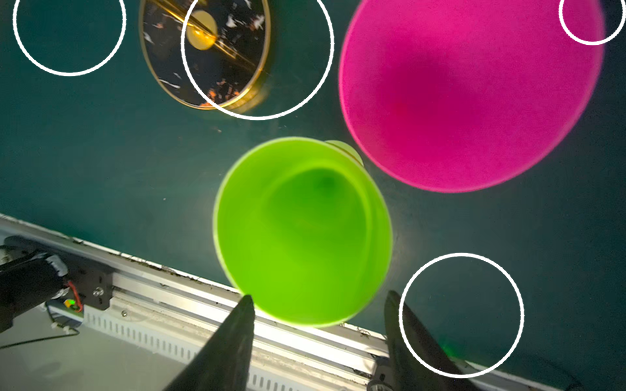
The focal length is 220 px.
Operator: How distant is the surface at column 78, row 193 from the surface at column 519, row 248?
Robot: about 59.0 cm
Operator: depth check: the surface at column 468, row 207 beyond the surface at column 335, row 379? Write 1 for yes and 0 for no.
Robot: 0
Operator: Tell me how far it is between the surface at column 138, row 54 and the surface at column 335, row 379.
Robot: about 47.8 cm
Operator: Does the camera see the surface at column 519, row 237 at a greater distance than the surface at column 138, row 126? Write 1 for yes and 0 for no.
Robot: 0
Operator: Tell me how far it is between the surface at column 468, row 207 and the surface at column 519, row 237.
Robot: about 6.1 cm
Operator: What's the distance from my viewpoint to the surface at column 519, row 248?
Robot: about 23.9 cm
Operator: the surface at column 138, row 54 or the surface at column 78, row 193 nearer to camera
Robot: the surface at column 138, row 54
